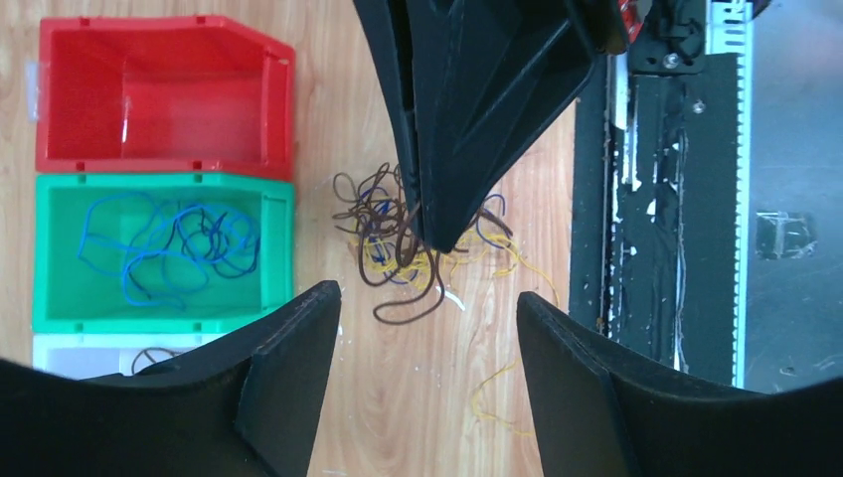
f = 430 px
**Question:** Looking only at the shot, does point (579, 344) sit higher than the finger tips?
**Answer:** No

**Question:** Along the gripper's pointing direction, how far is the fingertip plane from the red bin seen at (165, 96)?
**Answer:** Around 27.7 centimetres

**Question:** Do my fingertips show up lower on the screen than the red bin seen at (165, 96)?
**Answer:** Yes

